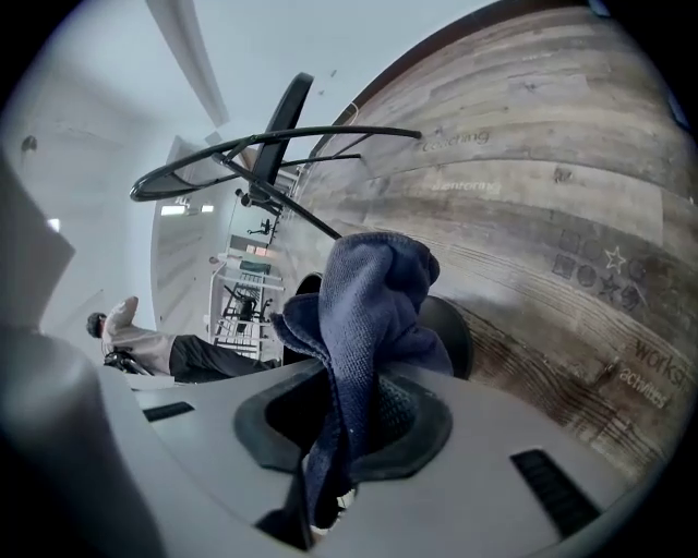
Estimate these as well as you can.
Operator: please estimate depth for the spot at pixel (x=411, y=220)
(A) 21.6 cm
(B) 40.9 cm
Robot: (B)
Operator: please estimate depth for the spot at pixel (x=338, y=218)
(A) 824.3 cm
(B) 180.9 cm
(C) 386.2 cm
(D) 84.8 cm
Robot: (D)
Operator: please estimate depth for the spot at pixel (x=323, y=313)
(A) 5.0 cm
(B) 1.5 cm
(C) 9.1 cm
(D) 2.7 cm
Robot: (C)
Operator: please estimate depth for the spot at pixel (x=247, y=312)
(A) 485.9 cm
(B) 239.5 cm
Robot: (B)
